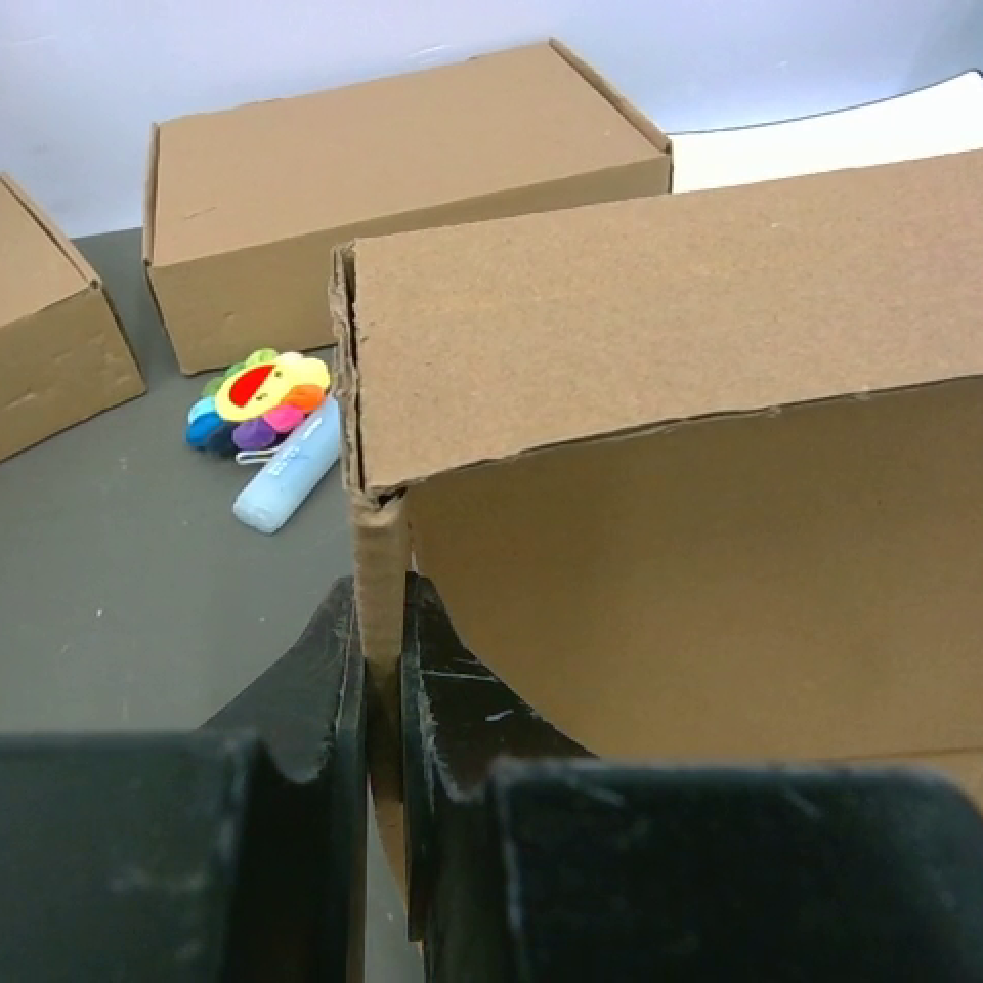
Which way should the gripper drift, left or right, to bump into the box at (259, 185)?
Left
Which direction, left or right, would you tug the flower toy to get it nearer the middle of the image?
Right
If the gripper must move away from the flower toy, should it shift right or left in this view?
Right
